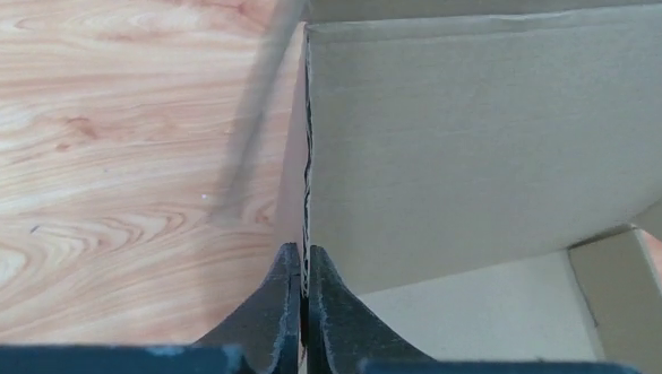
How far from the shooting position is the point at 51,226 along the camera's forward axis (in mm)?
310

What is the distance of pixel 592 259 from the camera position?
1.190ft

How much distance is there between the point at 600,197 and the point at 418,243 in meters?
0.108

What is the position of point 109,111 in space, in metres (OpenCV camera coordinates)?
(-0.160, -0.055, 0.346)

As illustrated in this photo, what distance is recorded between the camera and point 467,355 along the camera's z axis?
1.113 ft

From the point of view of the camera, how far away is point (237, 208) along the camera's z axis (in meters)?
0.344

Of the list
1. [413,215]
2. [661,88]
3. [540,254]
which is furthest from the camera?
[540,254]

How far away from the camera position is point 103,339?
0.966ft

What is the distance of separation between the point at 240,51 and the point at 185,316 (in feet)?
0.684

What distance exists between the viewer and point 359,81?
0.144 metres

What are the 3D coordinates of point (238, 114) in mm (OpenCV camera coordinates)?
(-71, -55, 369)

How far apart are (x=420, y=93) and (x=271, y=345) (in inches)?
4.14

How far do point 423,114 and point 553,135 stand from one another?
0.071m

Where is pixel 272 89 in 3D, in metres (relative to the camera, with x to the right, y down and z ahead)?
(-0.046, -0.076, 0.383)

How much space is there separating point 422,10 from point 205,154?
0.254m

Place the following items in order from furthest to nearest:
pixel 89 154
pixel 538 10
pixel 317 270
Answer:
pixel 89 154 > pixel 538 10 > pixel 317 270

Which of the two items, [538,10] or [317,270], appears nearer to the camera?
[317,270]

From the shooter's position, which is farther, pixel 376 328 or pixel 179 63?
pixel 179 63

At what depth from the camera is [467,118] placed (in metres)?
0.177

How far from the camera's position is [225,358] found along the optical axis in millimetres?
33

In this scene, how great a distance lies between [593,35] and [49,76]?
34.4 cm

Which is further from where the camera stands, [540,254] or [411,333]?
[540,254]

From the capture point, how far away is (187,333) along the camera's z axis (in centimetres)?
30.7
